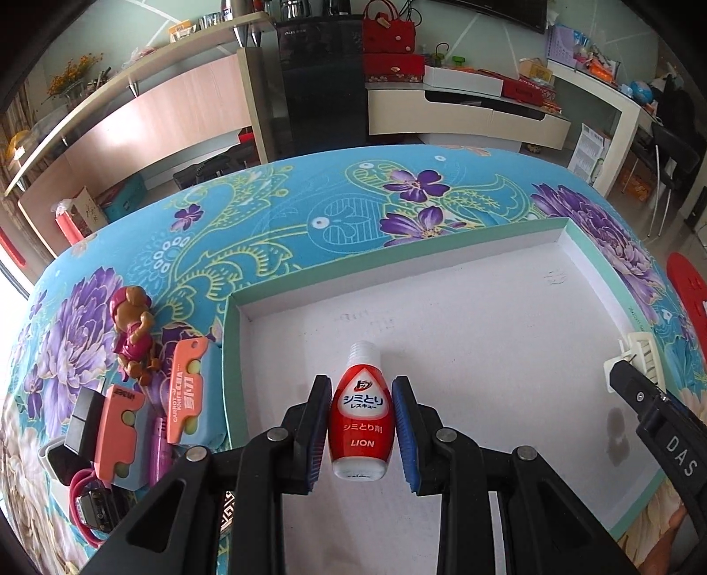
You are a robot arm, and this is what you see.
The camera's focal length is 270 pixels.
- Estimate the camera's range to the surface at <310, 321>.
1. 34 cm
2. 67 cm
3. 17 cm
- 3
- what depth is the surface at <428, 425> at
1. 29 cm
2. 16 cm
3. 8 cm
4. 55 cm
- 3
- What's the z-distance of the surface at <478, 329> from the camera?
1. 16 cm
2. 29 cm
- 1
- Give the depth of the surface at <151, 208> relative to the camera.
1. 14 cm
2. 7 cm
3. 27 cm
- 3
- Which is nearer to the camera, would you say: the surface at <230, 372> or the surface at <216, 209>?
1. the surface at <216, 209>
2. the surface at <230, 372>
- 2
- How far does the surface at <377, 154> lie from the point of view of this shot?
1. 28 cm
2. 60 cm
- 1
